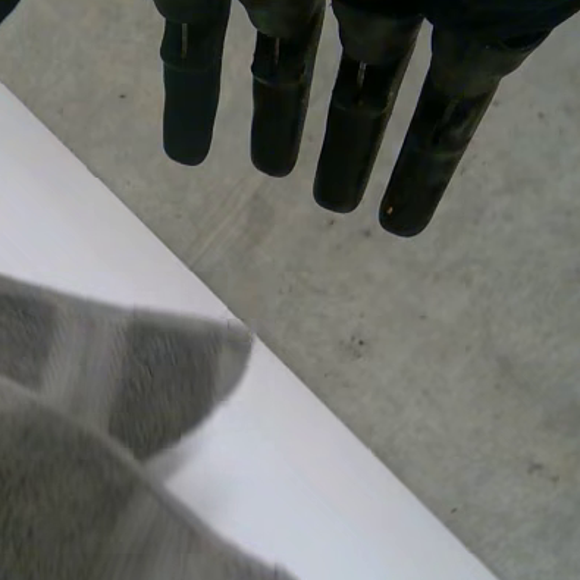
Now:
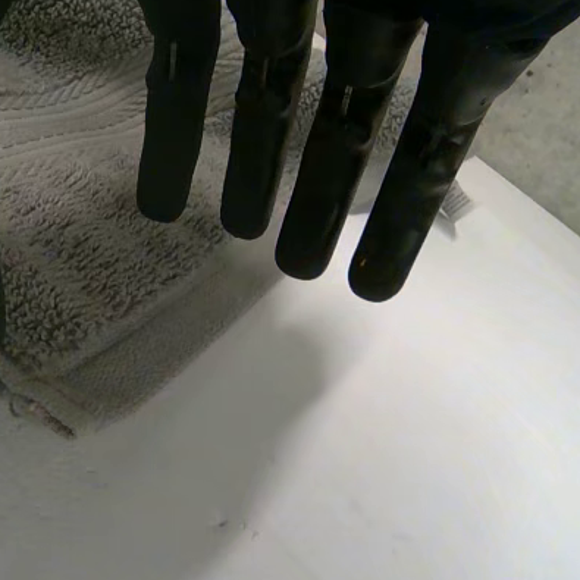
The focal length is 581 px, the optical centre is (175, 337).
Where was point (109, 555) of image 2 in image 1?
out of view
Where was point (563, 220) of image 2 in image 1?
[388, 466]
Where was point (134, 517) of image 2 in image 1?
out of view
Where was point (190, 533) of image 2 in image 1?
out of view
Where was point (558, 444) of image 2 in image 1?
out of view
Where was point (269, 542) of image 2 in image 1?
out of view
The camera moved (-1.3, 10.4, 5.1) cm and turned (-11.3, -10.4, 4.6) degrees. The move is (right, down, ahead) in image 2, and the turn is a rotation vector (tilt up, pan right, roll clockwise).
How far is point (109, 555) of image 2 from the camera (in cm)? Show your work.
Same point in image 1: out of view, so can't triangulate
Estimated depth ≈ 10.4 cm
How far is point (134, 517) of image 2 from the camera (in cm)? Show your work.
Same point in image 1: out of view, so can't triangulate
Estimated depth ≈ 11.2 cm
